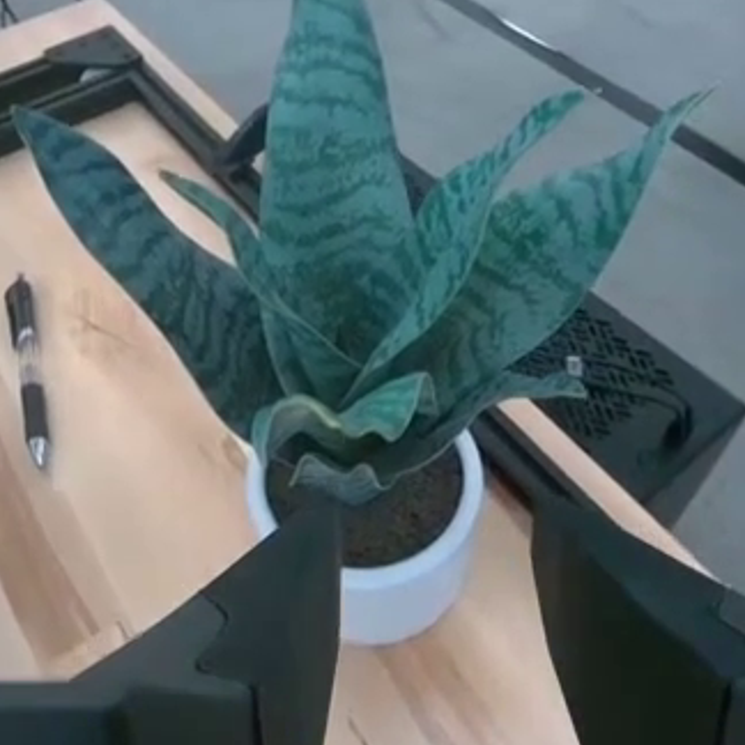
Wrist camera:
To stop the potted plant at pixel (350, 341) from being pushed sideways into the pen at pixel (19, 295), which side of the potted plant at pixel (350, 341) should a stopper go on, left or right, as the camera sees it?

left

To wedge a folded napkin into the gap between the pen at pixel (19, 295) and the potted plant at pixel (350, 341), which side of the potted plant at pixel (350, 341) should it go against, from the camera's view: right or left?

left

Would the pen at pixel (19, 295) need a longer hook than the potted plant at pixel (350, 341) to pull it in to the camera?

yes

